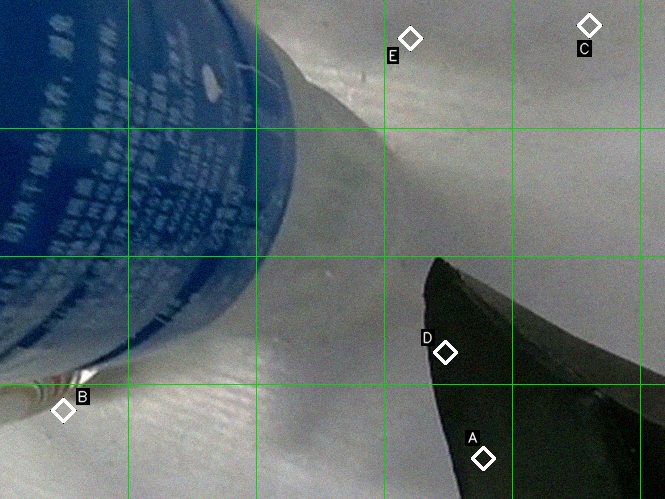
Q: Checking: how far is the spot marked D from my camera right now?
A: ~14.2 cm
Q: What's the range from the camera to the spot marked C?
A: ~20.6 cm
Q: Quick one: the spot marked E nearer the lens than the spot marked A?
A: No
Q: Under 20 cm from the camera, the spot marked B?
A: No
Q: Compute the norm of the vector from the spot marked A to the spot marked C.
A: ~12.5 cm
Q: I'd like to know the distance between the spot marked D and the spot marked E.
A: ~10.4 cm
